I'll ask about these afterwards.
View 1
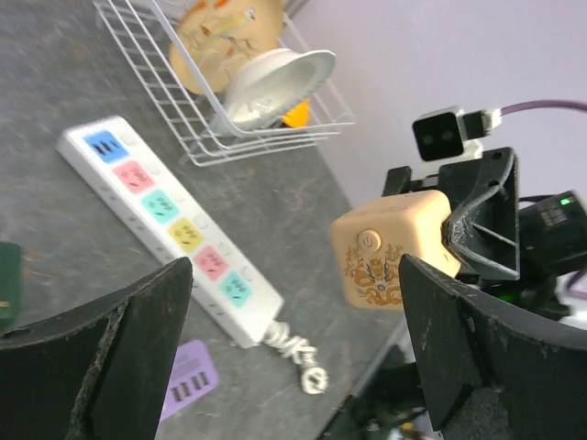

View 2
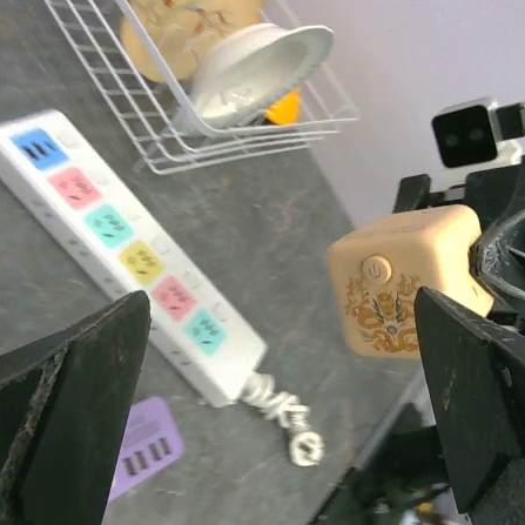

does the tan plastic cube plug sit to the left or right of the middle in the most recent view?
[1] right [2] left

1

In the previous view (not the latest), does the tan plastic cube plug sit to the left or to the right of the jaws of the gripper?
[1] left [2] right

2

